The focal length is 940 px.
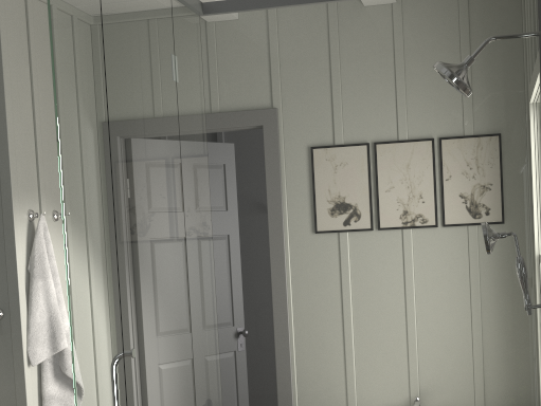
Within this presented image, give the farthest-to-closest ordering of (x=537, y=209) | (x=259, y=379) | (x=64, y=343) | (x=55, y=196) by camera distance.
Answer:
(x=55, y=196)
(x=64, y=343)
(x=259, y=379)
(x=537, y=209)

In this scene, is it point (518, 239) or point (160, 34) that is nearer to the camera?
point (518, 239)

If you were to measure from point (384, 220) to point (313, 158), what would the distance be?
8.3 inches

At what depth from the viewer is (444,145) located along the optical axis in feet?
6.70

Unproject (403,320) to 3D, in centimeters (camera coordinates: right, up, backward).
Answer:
(30, -26, -205)

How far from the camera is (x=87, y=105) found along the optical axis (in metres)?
2.24

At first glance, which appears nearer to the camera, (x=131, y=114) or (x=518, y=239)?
(x=518, y=239)

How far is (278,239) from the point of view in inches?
83.6

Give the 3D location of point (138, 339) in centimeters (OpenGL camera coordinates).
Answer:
(-31, -32, -220)

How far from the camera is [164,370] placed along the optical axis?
2180mm

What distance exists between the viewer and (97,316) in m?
2.22

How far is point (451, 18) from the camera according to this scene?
2045 mm

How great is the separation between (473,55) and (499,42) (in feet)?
0.19

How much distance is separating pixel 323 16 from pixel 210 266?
616 mm

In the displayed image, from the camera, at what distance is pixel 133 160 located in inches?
86.9

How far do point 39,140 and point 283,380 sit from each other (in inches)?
112

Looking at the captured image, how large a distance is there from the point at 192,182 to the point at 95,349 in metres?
0.46

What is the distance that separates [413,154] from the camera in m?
2.06

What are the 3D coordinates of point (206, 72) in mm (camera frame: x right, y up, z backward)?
(-143, 294, -2168)

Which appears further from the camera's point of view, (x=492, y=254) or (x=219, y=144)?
(x=219, y=144)

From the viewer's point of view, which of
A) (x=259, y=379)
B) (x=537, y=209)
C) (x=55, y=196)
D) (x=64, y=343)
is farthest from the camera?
(x=55, y=196)

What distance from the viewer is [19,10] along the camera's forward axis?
455 cm

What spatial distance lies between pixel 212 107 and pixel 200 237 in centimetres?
30
